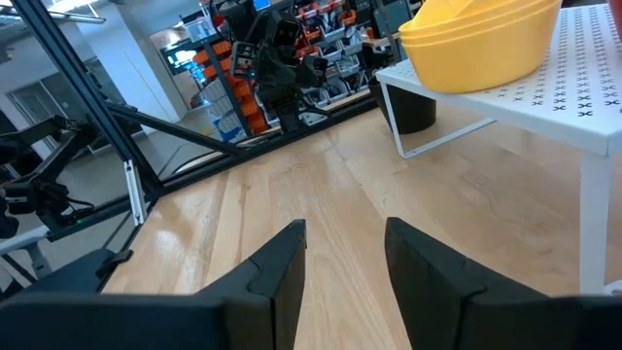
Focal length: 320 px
**How far does the camera sit from the yellow bowls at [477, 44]? No need to be exact.**
22 centimetres

**In image terms, is the yellow bowls left of the end effector? Reply YES or NO.**
NO

**How far above or below the gripper's pointing line is the yellow bowls in the wrist camera image? No need to be exact.**
Up 7 centimetres

